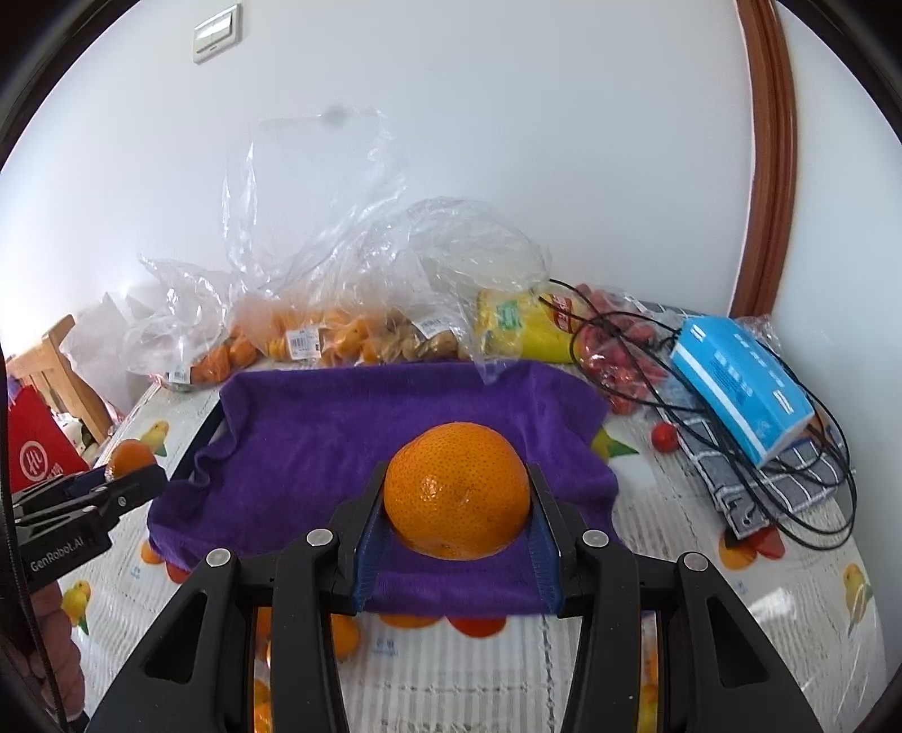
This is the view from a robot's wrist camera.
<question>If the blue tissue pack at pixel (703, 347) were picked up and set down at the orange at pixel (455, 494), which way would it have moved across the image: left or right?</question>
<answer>left</answer>
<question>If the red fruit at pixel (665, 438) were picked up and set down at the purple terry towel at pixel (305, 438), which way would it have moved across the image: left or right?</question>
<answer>left</answer>
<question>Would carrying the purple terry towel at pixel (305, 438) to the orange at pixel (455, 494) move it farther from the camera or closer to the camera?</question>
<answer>closer</answer>
